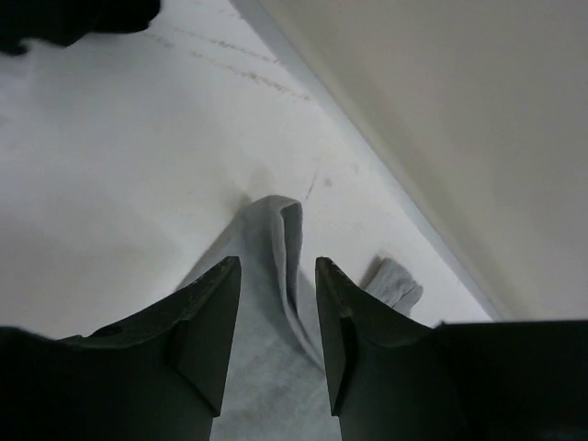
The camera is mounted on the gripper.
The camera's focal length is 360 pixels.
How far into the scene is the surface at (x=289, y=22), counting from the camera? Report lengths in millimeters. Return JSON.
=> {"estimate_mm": 284}
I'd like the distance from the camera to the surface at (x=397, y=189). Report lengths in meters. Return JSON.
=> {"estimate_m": 0.348}
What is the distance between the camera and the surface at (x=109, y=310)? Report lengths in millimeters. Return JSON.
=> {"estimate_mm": 197}
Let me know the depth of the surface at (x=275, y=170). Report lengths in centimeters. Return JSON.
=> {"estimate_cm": 26.7}
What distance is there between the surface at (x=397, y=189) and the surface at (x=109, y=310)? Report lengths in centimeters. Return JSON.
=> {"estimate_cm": 26.8}
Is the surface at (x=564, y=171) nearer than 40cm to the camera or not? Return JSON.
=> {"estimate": true}
